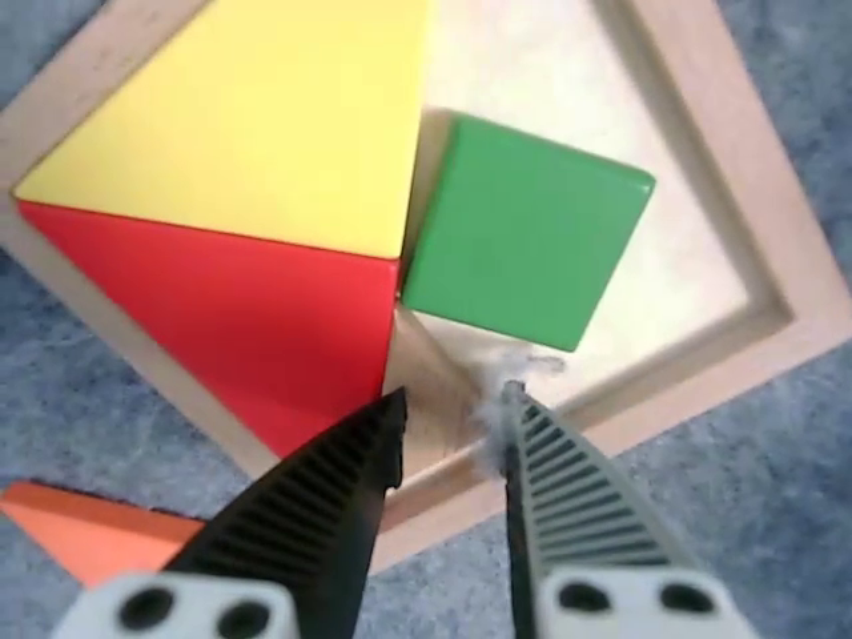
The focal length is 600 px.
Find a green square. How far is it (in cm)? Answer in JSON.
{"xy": [534, 216], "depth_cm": 10.1}
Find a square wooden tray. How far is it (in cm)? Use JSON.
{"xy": [726, 296], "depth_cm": 11.4}
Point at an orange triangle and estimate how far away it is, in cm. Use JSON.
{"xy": [96, 538], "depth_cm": 14.3}
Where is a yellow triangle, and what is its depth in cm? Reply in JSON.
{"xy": [268, 125], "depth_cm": 9.6}
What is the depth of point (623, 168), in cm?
9.8
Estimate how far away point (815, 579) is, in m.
0.148
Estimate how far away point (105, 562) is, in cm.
14.7
